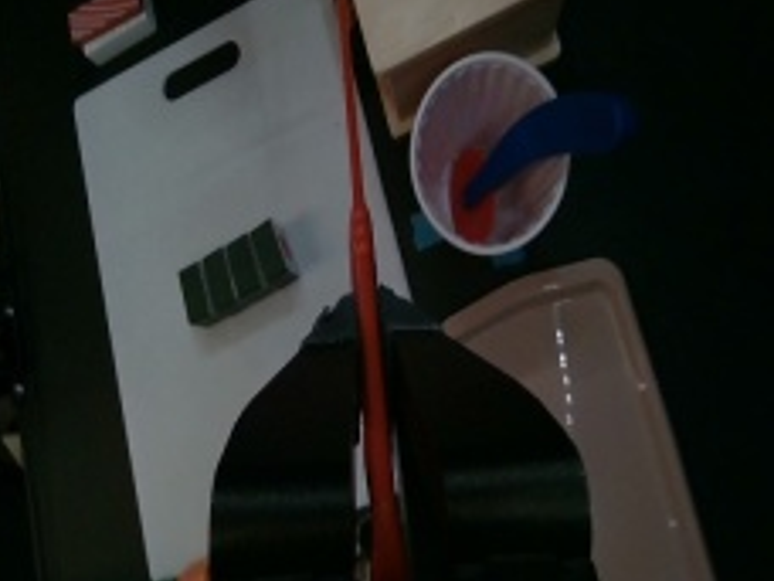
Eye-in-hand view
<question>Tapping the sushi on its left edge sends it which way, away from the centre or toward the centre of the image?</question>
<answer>toward the centre</answer>
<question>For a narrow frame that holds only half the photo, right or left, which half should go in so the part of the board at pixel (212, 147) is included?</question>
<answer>left</answer>
